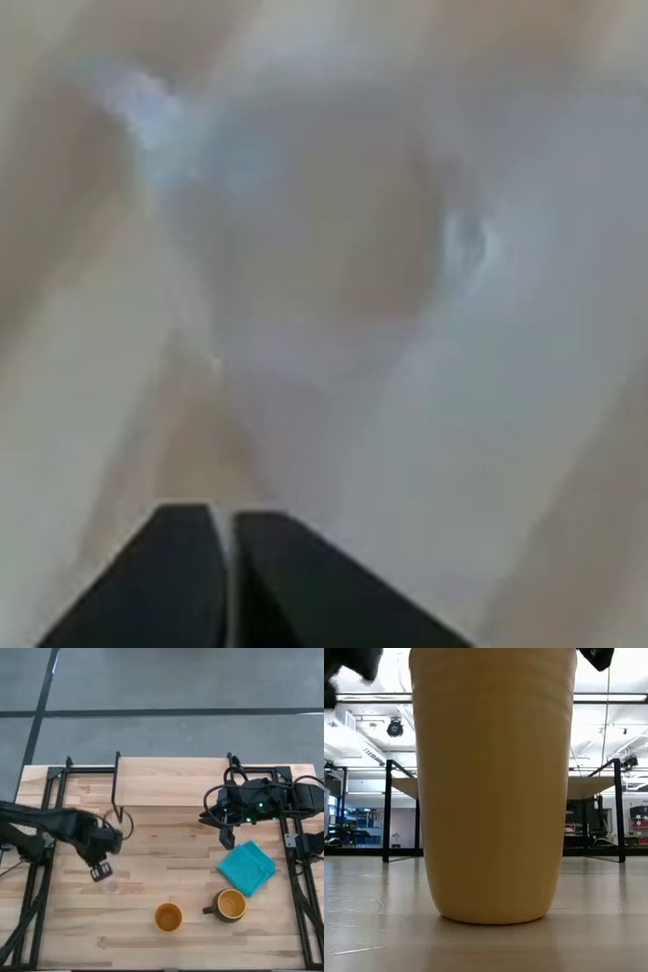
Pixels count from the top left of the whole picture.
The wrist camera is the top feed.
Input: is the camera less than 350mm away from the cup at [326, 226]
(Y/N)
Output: Y
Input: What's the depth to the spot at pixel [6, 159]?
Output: about 243mm
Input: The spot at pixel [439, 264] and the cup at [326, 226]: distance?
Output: about 24mm
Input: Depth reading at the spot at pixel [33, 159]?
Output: about 245mm
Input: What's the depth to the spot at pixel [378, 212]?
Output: about 266mm
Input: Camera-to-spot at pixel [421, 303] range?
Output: about 274mm
